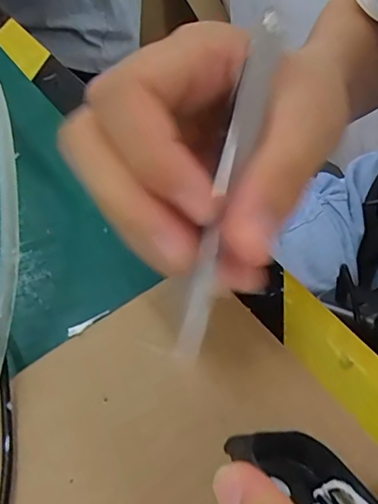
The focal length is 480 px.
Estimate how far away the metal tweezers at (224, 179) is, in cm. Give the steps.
Opposite edges: (275, 13), (183, 357)
Actual size across the view: about 10.4 cm
Size in the image = sqrt((275 - 183)^2 + (357 - 13)^2) = 356 px
Distance from the camera = focal length * actual size / size in the image = 480 * 10.4 / 356 = 14.0 cm
